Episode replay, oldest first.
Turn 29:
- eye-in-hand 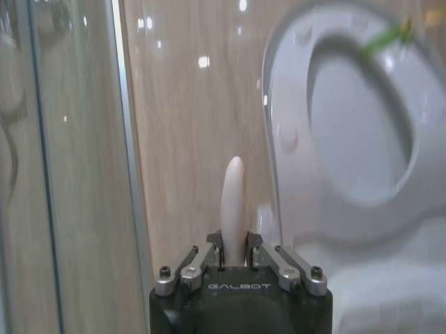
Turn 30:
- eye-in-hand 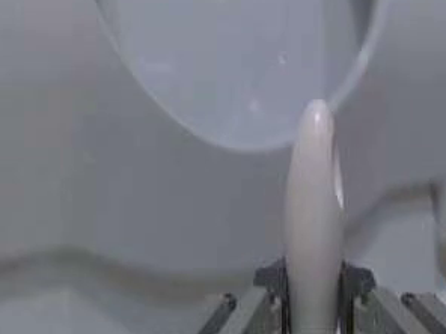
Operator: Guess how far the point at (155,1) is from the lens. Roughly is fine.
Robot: 33 cm
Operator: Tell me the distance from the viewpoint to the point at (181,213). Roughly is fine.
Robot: 29 cm
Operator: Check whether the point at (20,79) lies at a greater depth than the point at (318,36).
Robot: No
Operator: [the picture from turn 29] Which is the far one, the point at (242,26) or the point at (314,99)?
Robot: The point at (242,26)
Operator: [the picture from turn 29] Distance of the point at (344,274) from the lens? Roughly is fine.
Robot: 47 cm
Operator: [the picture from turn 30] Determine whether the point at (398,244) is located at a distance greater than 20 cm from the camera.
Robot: Yes
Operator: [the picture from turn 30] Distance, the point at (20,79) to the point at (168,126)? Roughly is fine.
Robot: 7 cm
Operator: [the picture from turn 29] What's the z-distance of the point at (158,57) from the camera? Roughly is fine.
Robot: 83 cm
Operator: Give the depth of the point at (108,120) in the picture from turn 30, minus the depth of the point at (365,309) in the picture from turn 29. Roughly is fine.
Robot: -16 cm
